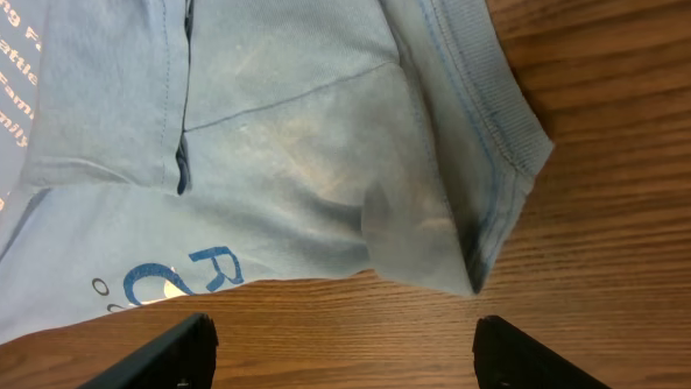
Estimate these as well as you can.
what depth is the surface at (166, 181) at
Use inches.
7.6 in
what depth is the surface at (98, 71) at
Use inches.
6.8 in
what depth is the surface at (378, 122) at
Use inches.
6.1 in
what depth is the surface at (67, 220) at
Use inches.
9.1 in
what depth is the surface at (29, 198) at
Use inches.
8.8 in
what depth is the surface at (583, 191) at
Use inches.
6.0 in
